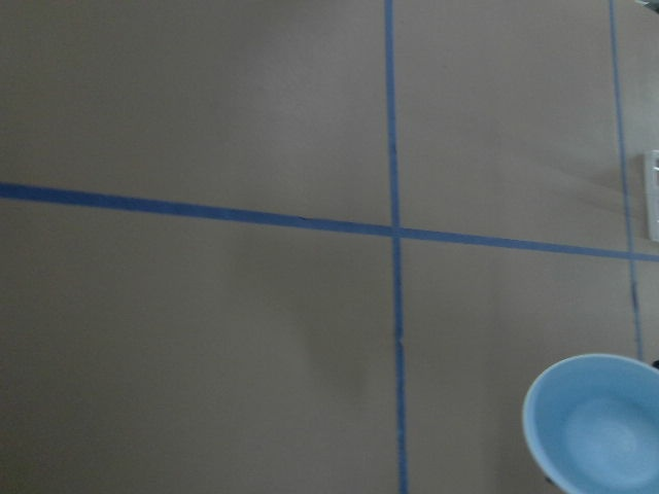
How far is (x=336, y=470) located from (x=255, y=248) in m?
0.196

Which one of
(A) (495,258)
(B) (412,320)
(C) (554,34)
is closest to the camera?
(B) (412,320)

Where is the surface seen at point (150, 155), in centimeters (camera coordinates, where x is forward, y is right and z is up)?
(38.6, -14.5, 7.6)

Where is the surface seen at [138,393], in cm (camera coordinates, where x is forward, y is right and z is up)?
(35.6, -14.2, -10.7)

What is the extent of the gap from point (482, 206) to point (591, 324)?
0.179 meters

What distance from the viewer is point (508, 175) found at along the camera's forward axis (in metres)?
0.511

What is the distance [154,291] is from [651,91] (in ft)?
2.133

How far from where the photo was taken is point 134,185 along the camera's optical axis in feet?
1.241

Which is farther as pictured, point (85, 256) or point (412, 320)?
point (412, 320)

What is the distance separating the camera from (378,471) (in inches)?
16.05

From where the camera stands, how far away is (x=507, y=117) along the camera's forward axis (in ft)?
1.717

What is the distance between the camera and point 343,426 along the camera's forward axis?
40.5cm

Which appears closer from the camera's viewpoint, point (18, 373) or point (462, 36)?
point (18, 373)

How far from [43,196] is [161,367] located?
15.5 centimetres

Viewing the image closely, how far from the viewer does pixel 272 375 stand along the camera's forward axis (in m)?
0.392

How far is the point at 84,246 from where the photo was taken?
359 millimetres

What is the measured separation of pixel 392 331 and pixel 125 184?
0.258m

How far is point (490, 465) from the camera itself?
0.445 m

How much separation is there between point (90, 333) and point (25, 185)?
0.119m

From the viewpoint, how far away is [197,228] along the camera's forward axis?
39.0 cm

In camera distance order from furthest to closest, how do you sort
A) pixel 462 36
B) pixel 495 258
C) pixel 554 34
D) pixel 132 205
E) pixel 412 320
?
pixel 554 34 → pixel 462 36 → pixel 495 258 → pixel 412 320 → pixel 132 205

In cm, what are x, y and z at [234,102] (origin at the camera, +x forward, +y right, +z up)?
(41.8, -8.4, 12.9)

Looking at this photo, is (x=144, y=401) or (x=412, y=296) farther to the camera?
(x=412, y=296)
